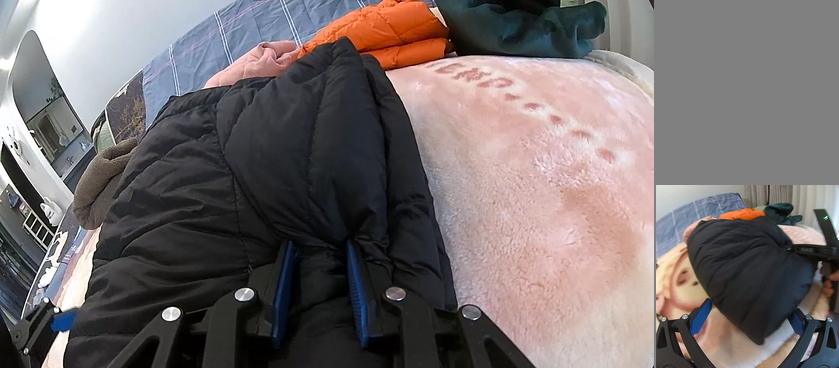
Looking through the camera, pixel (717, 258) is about 11.2 centimetres away.
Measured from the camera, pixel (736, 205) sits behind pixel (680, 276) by 70.2 centimetres.
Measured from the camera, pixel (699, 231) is 15.0 centimetres away.
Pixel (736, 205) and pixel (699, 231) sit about 116.8 centimetres from each other.
